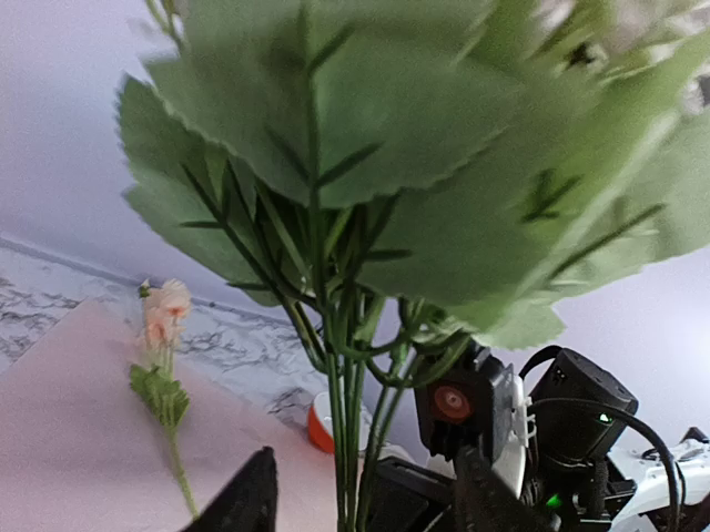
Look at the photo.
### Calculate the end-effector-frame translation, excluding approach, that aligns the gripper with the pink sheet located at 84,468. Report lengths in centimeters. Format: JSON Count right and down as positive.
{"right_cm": -26.1, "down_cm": 18.3}

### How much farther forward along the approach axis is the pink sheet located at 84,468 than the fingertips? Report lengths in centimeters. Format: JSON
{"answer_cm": 8.9}

